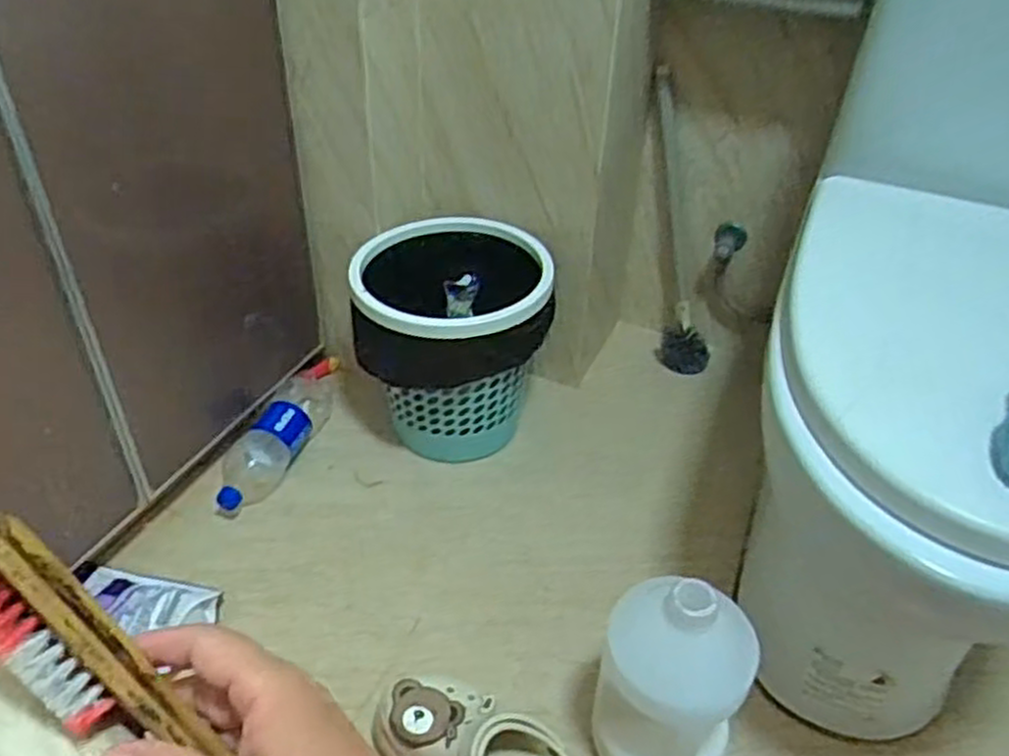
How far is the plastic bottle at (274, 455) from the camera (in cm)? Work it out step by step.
Opposite edges: (332, 378), (217, 513)
True size ≈ 25.8 cm
Size in pixels = sqrt((332 - 217)^2 + (513 - 378)^2) = 177 px
Focal length ≈ 780 px
Distance from the camera = focal length * true size / size in pixels = 780 * 25.8 / 177 = 113.7 cm
